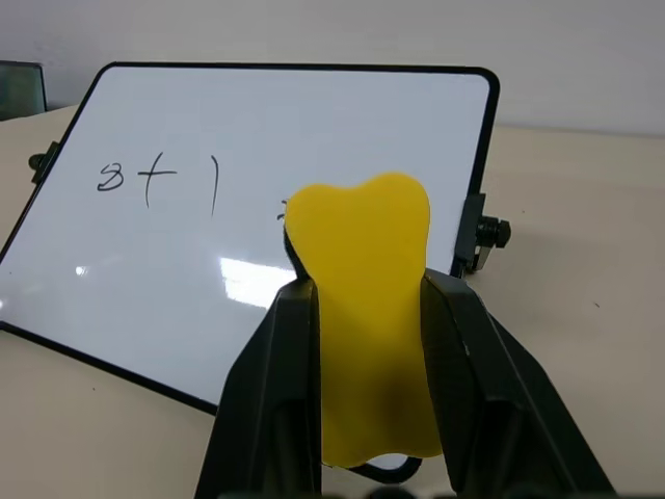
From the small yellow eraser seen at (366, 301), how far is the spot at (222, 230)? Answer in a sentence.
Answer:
The vector from the small yellow eraser seen at (366, 301) to the spot at (222, 230) has a length of 14.8cm.
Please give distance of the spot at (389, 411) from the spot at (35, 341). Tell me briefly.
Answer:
Straight-line distance, the spot at (389, 411) to the spot at (35, 341): 23.5cm.
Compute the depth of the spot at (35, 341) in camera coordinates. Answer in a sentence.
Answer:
The spot at (35, 341) is at a depth of 23.7cm.
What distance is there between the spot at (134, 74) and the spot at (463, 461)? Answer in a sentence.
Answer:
The straight-line distance between the spot at (134, 74) and the spot at (463, 461) is 32.3cm.
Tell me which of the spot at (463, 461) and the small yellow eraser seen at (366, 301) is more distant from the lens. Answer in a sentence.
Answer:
In this photo, of the spot at (463, 461) and the small yellow eraser seen at (366, 301), the more distant one is the small yellow eraser seen at (366, 301).
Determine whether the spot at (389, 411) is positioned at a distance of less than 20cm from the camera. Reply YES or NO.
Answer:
YES
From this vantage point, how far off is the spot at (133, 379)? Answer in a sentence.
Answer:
The spot at (133, 379) appears at a camera distance of 21.2cm.
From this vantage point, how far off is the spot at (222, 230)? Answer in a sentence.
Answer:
Measured from the camera, the spot at (222, 230) is 22.5cm away.
